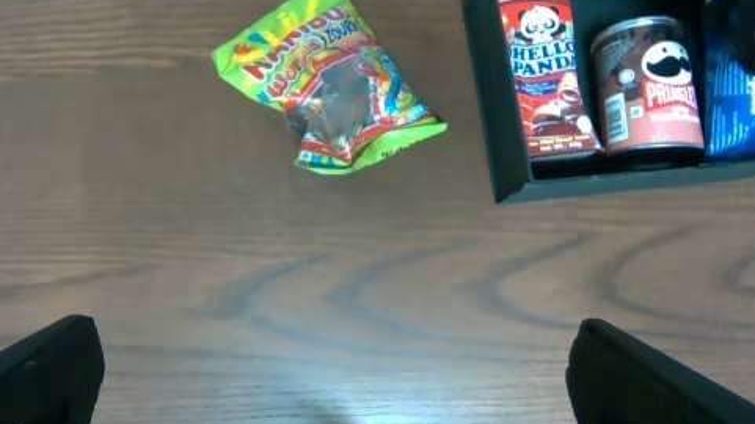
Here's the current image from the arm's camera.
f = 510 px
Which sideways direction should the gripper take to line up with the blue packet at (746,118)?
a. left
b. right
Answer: b
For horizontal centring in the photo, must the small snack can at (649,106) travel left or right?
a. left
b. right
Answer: a
